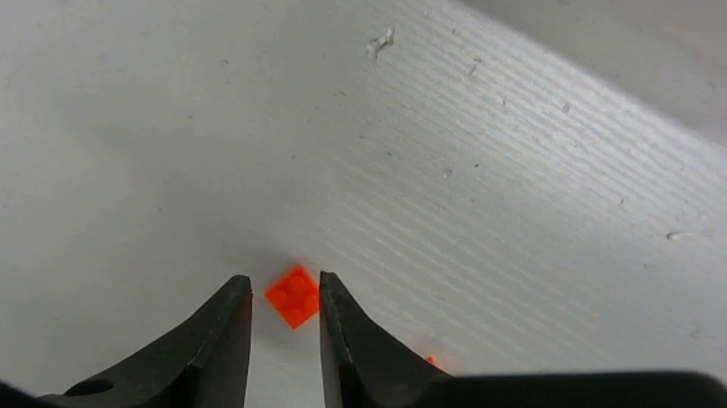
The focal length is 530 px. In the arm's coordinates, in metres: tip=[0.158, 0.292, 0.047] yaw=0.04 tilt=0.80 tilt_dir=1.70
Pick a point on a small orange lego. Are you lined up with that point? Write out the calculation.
Small orange lego: at (292, 294)
Going straight down, the gripper lands at: (295, 267)
Error right in the image ≈ -0.001 m
Error up in the image ≈ -0.009 m
Image right, in the arm's axes = (cos(yaw), sin(yaw)) = (cos(0.04), sin(0.04)) = (0.999, 0.040)
Image up, in the arm's axes = (-sin(yaw), cos(yaw)) = (-0.040, 0.999)
Move = error right × image right + error up × image up = -0.001 × (0.999, 0.040) + (-0.009) × (-0.040, 0.999) = (-0.001, -0.009) m
Goal = tip + move = (0.158, 0.292) + (-0.001, -0.009) = (0.157, 0.283) m
Distance to move = √((-0.001)² + (-0.009)²) = 0.009 m
Lined up (within 0.02 m)? 0.009 < 0.02, so yes
